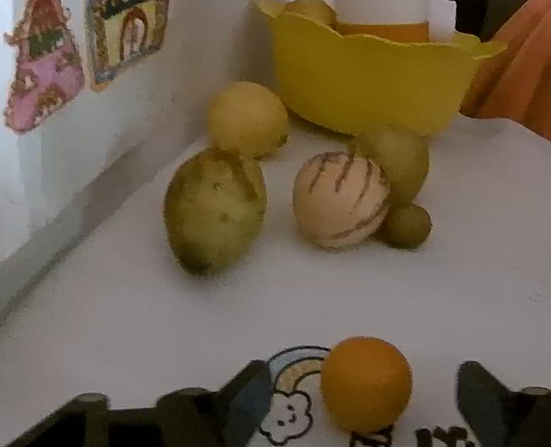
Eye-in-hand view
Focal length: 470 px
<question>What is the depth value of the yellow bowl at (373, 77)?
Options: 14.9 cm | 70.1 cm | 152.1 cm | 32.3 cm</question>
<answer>32.3 cm</answer>
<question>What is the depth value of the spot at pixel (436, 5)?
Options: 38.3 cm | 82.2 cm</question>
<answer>38.3 cm</answer>
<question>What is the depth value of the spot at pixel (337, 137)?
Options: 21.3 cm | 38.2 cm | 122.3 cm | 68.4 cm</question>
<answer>38.2 cm</answer>
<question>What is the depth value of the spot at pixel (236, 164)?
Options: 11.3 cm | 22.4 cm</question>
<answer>22.4 cm</answer>
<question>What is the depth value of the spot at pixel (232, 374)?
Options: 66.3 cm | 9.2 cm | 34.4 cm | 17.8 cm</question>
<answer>17.8 cm</answer>
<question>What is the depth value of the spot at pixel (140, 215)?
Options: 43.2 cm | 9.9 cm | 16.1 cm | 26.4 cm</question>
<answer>26.4 cm</answer>
